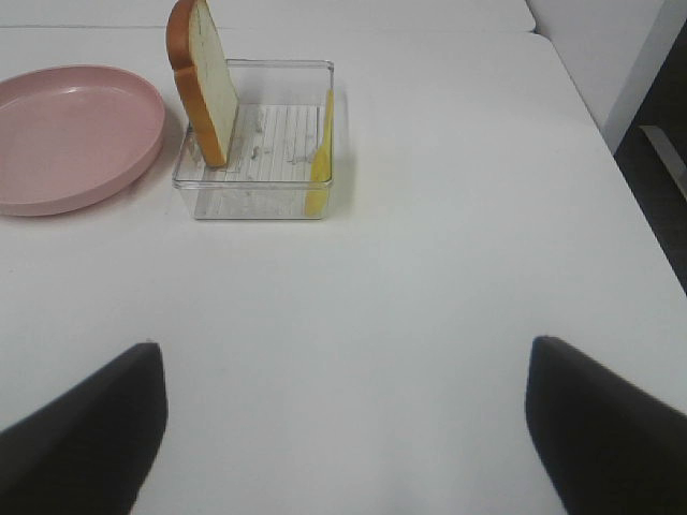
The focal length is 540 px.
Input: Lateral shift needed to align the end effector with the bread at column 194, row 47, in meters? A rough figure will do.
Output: left 0.11 meters
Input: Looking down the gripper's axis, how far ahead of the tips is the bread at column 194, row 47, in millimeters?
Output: 369 millimeters
